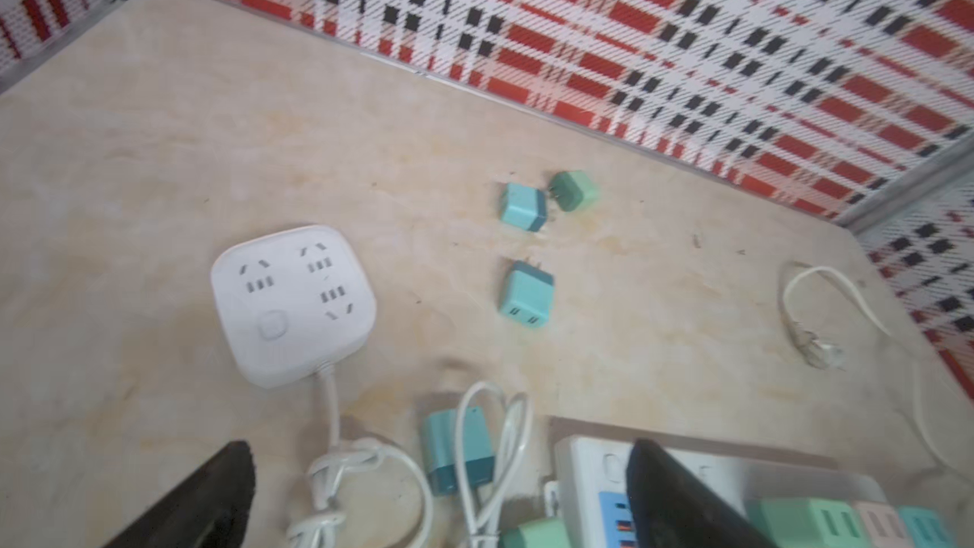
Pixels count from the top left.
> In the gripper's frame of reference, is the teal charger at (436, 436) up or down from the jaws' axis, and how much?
Go 129 millimetres down.
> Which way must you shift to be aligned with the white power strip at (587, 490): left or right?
Looks like right.
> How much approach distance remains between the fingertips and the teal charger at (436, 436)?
Approx. 111 millimetres.
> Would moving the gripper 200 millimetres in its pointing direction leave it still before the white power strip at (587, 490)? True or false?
false
